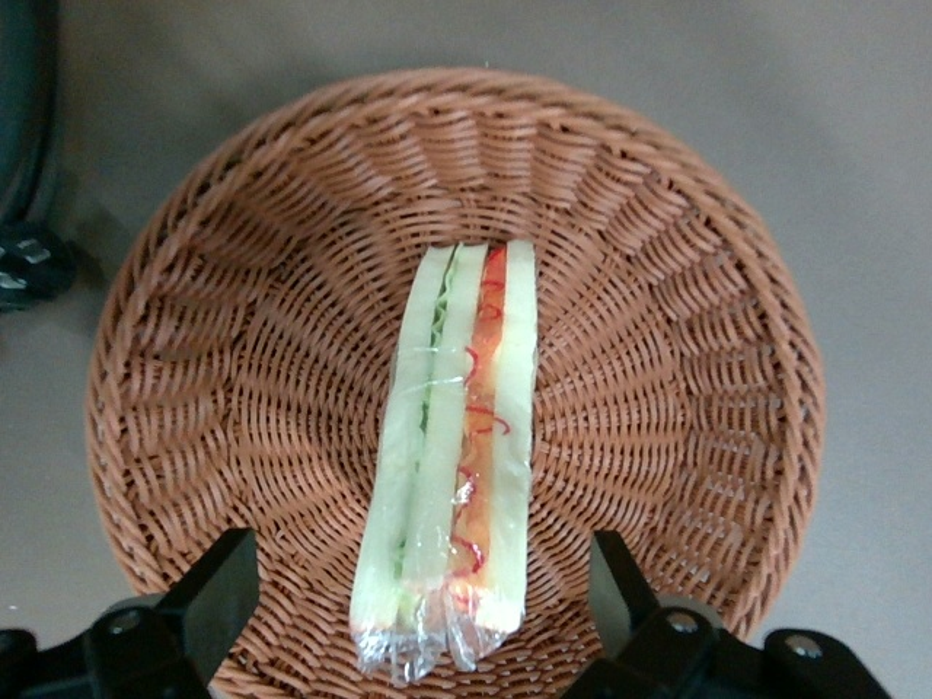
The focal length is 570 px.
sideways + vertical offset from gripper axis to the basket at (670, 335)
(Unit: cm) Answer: Right 10.5 centimeters; up 4.5 centimeters
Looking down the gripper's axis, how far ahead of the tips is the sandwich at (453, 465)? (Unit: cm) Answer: About 1.5 centimeters
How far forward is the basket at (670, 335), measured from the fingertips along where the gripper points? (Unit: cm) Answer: About 10.5 centimeters
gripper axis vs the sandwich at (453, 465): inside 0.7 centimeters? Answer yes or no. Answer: No
